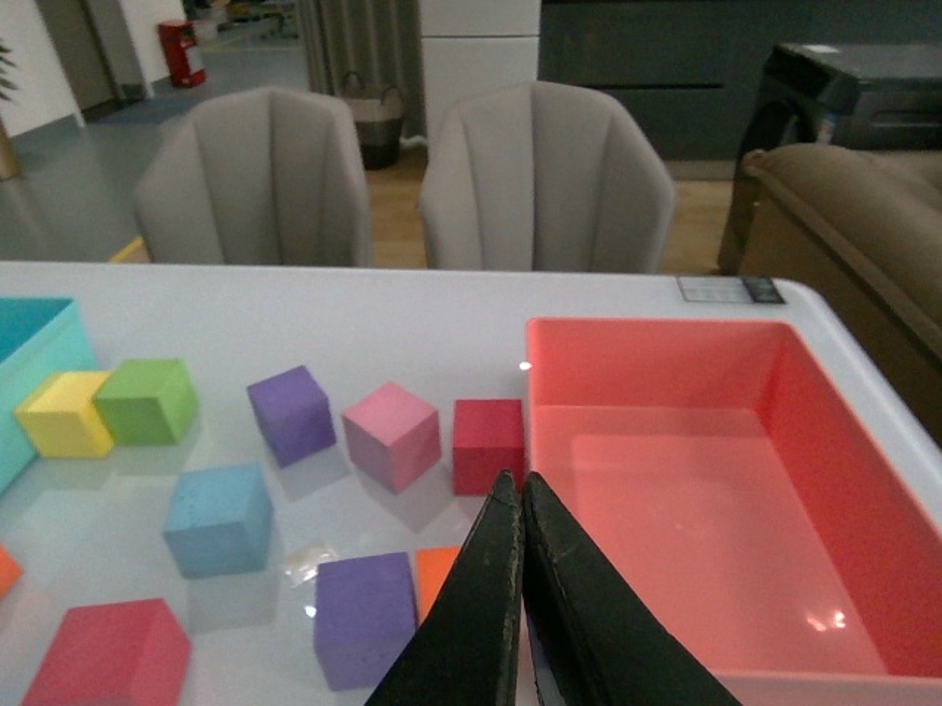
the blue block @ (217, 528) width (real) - 8.2 cm
